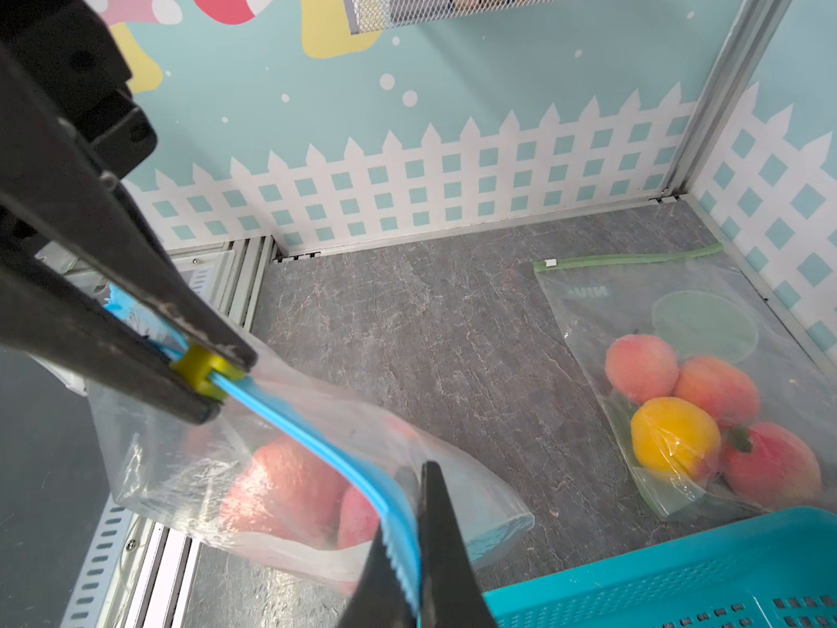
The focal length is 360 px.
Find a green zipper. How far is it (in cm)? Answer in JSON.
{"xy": [599, 260], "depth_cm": 52.9}
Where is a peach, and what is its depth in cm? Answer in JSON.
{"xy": [639, 357], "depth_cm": 39.3}
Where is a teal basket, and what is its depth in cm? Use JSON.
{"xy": [784, 570], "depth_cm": 28.6}
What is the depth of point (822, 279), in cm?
44.0
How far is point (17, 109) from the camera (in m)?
0.06
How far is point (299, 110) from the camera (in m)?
0.50
